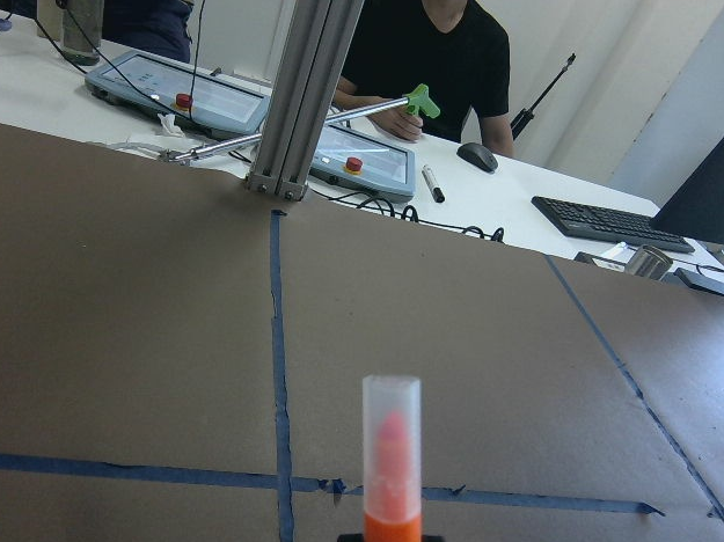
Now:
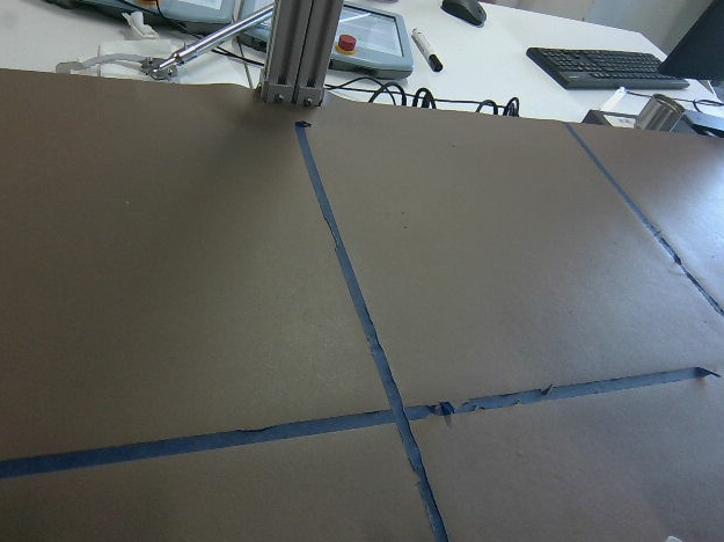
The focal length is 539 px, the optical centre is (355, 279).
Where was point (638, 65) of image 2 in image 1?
[643, 225]
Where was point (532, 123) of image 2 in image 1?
[509, 249]
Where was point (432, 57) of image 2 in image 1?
[436, 189]
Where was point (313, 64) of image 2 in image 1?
[297, 163]
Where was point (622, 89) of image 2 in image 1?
[623, 244]
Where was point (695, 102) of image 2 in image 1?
[699, 266]
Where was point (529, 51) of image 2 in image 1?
[534, 199]
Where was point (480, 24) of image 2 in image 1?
[491, 171]
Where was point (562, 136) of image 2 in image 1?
[539, 264]
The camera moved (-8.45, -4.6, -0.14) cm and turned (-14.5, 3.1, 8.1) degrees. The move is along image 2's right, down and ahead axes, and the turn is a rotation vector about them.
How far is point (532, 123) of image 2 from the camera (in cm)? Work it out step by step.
Same point in image 1: (509, 249)
Lens distortion: small
Without the rotation = (509, 249) rotated by (14.5, -3.1, -8.1) degrees = (469, 88)
Disparity in x = 469 - 532 = -63 px
Pixels from centre = 469 - 355 = 114 px
Depth = (focal length * move right - pixels from centre * move ahead) / disparity = (539 * (-8.45) - 114 * (-0.14)) / (-63) = (-4554.55 - (-15.96)) / (-63) = -4538.59 / (-63) = 72.0 cm
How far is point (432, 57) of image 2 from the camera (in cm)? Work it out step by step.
Same point in image 1: (436, 189)
Lens distortion: small
Without the rotation = (436, 189) rotated by (14.5, -3.1, -8.1) degrees = (387, 31)
Disparity in x = 387 - 432 = -45 px
Pixels from centre = 387 - 355 = 32 px
Depth = (focal length * move right - pixels from centre * move ahead) / disparity = (539 * (-8.45) - 32 * (-0.14)) / (-45) = (-4554.55 - (-4.48)) / (-45) = -4550.07 / (-45) = 101.1 cm
